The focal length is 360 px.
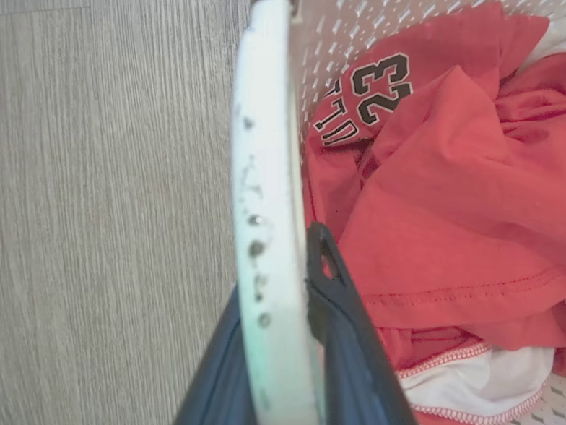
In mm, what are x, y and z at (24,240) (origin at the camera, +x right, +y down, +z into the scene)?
(-189, 20, 268)

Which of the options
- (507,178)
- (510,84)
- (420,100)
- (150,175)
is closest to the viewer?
(507,178)

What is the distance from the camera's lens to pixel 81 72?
0.272 m

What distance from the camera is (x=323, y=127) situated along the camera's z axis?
0.179 meters

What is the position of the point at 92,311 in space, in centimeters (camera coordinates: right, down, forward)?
(-14.0, 7.2, 27.3)

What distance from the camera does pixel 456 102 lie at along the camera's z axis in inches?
5.09

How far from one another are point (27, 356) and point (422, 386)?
276 mm

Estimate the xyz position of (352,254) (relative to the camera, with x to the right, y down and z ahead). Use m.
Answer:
(0.030, 0.018, 0.153)

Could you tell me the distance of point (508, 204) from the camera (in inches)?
5.15

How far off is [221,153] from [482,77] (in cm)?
18.5

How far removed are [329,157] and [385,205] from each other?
0.047 m

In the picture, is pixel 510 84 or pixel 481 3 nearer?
pixel 481 3

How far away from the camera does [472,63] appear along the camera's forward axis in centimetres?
15.6

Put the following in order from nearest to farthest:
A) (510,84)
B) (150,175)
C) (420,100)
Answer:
(420,100), (510,84), (150,175)

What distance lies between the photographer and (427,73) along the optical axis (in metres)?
0.165

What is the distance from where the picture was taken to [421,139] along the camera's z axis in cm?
13.2

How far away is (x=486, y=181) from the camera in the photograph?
128 mm

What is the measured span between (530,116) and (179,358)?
0.281 m

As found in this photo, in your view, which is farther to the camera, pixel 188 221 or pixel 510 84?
pixel 188 221

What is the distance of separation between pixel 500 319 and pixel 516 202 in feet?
0.175

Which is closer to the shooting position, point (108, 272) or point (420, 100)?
point (420, 100)

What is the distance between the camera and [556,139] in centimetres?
15.4

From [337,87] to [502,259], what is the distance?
0.112 metres
